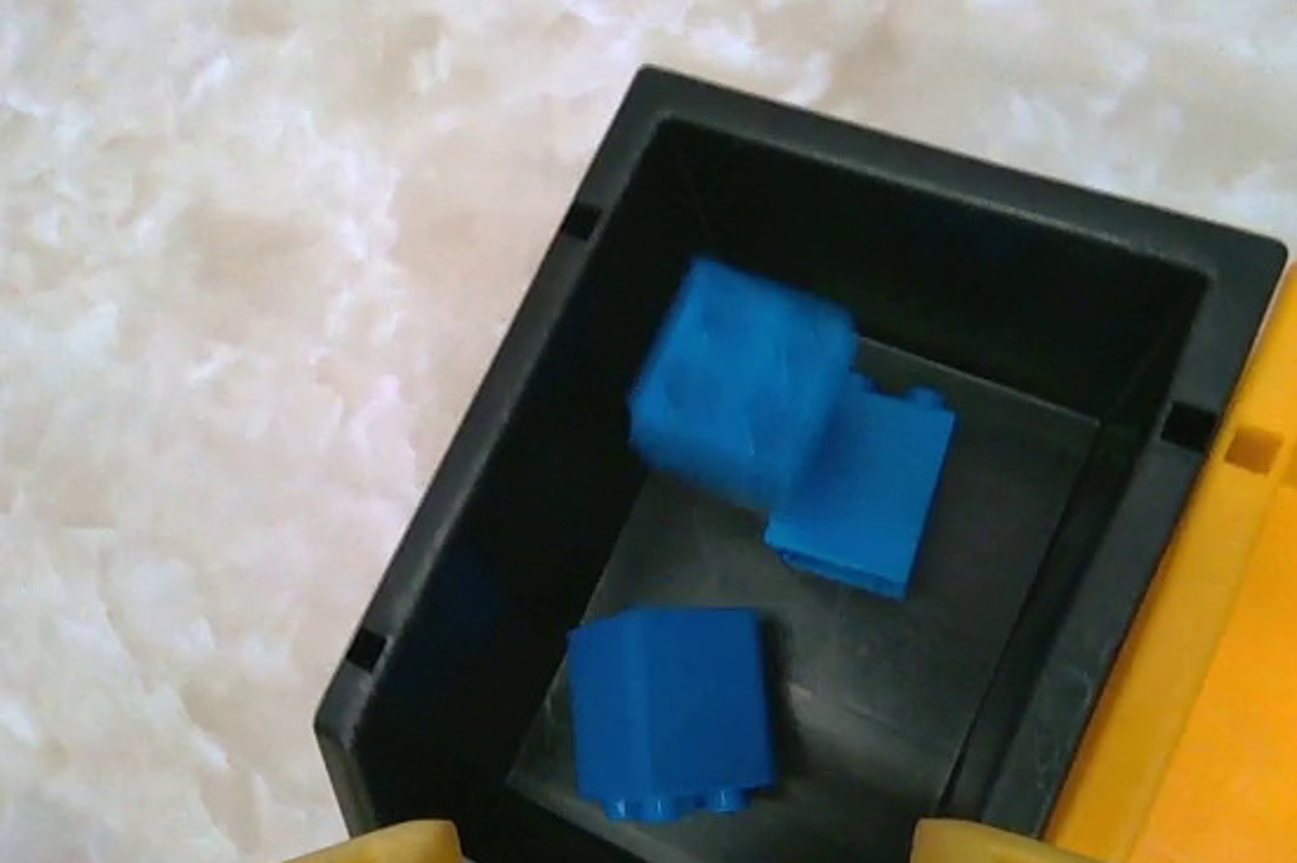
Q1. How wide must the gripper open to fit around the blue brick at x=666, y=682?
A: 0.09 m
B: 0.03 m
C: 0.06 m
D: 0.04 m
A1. D

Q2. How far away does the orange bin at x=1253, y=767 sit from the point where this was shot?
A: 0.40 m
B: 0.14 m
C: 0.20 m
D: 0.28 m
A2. C

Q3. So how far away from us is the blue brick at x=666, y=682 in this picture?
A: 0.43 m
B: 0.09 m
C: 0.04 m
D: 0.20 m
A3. D

